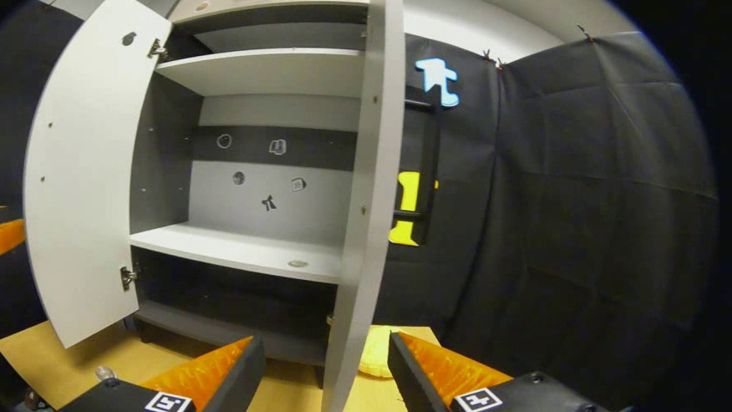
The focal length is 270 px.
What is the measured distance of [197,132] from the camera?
623 millimetres

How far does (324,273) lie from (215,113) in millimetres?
582

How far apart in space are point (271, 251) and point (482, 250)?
37.59 inches

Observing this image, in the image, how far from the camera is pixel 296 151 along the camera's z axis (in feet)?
2.155

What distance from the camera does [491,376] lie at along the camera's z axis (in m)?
0.080

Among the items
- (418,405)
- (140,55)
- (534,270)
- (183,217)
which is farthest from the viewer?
(534,270)

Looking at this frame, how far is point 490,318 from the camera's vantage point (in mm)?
978

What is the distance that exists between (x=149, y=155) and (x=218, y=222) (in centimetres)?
29.4

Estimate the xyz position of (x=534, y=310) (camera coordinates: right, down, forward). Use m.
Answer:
(0.655, 0.418, 0.787)

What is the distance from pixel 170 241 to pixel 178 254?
0.070 metres

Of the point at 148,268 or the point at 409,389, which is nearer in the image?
the point at 409,389

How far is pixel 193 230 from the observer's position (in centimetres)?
58.1

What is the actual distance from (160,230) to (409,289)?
0.973 metres

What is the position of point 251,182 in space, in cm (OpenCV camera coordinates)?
(-29.7, -7.3, 65.5)

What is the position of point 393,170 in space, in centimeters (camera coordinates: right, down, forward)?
(1.9, -2.7, 17.8)

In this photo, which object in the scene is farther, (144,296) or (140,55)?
(144,296)

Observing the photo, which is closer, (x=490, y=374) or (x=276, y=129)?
(x=490, y=374)

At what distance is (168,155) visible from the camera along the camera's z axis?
52.1 centimetres

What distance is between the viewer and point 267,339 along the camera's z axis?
51.1 cm

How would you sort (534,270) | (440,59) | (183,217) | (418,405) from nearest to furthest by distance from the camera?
(418,405) < (183,217) < (534,270) < (440,59)

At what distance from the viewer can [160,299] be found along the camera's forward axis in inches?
20.41

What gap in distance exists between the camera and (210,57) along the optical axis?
397 mm

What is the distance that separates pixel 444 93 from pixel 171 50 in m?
1.039
